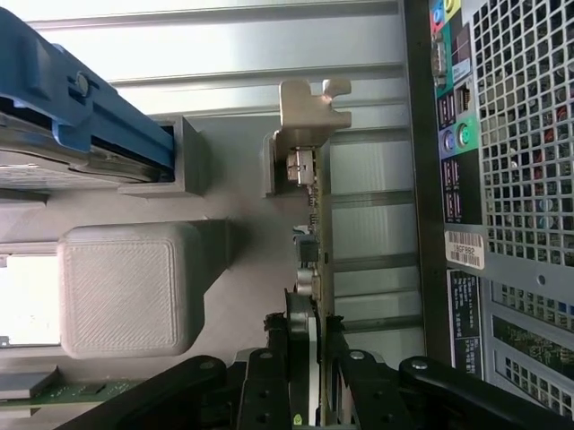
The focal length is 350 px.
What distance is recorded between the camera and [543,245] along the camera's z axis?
0.430 ft

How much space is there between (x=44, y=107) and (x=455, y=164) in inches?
7.23

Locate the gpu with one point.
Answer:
[311, 225]

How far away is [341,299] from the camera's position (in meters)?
0.223

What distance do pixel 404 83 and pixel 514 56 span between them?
0.253 feet

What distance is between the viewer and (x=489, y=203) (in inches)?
6.44

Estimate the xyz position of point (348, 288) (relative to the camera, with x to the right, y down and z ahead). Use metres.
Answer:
(0.039, 0.043, 0.223)

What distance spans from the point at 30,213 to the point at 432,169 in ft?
0.784

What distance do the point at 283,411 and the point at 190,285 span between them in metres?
0.034

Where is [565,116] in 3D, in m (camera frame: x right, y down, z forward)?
(0.094, -0.035, 0.118)

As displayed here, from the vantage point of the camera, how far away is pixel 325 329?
0.467 feet

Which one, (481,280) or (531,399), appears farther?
(481,280)

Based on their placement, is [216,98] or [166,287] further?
[216,98]

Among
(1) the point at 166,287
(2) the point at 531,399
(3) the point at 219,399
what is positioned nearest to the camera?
(1) the point at 166,287

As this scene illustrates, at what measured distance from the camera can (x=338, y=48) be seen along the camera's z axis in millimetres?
218

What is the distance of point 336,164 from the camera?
8.69 inches

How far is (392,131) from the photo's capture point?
0.220 m

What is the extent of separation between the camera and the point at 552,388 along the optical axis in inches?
6.20
